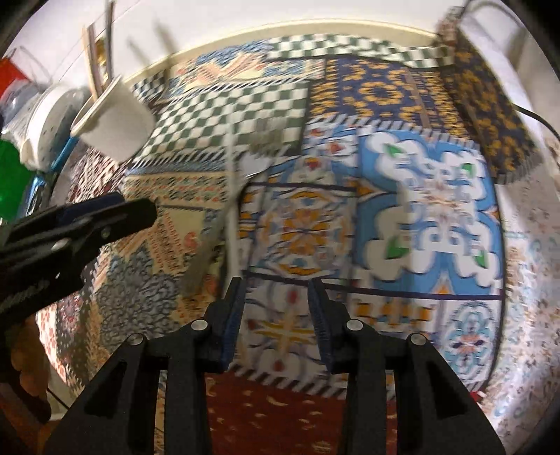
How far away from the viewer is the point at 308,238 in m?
0.14

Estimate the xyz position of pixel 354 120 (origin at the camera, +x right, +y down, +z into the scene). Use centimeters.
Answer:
(6.9, -9.5, 15.9)

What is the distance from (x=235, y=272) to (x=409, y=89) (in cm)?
24.7

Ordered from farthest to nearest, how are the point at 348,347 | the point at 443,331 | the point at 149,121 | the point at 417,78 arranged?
the point at 149,121
the point at 417,78
the point at 443,331
the point at 348,347

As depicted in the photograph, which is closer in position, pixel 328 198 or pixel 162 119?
pixel 328 198

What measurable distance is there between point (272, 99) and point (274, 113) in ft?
0.07

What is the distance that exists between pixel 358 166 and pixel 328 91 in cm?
9.7

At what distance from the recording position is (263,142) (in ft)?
0.57

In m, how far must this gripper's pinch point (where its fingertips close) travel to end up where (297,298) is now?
0.01

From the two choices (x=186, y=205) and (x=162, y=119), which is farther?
(x=162, y=119)

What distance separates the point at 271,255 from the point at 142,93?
0.38m

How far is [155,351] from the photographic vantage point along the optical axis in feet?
0.20

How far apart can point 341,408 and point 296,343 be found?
0.191 feet

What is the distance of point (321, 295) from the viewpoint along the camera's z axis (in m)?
0.10

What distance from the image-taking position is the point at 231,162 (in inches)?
6.93

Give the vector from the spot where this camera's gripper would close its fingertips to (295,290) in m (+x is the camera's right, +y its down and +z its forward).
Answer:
(0.012, 0.001, 0.004)

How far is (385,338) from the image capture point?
2.73 inches

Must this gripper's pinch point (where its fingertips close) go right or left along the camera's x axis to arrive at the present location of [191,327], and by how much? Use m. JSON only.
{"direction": "left", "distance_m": 0.033}

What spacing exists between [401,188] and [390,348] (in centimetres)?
11.2

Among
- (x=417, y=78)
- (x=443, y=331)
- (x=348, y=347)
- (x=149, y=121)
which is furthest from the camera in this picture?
(x=149, y=121)

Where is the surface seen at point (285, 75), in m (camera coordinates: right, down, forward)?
(0.013, -0.178, 0.200)

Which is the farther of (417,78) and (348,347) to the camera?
(417,78)

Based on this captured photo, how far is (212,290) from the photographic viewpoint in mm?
147

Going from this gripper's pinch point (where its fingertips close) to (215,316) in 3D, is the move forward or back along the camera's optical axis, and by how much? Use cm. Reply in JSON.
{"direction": "back", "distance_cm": 4.5}

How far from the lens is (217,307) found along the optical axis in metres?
0.09

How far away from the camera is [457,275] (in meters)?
0.11

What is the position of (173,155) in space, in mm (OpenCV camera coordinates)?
(-105, -79, 199)
